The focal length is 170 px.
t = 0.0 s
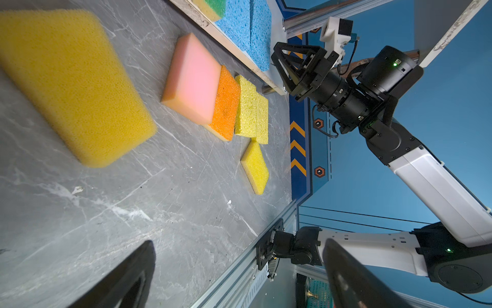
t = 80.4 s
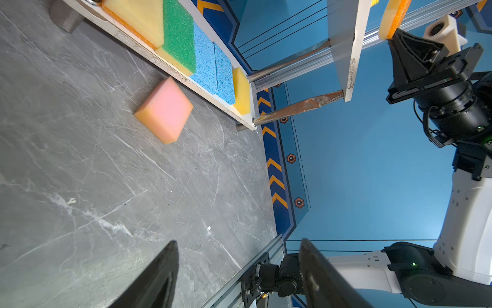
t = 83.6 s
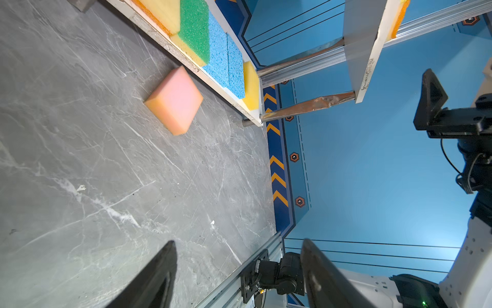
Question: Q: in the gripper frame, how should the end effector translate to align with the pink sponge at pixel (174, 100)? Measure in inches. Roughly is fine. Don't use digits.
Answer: four inches left / one inch up

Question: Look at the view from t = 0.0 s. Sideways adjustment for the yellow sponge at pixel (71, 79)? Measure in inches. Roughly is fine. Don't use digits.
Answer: five inches left

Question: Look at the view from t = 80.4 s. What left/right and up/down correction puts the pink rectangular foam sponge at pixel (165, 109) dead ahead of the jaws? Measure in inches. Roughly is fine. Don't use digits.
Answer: five inches left / one inch up

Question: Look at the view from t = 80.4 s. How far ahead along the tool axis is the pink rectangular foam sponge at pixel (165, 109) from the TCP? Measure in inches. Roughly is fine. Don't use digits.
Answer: nine inches

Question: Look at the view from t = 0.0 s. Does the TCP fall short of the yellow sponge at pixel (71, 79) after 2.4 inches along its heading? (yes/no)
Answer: yes

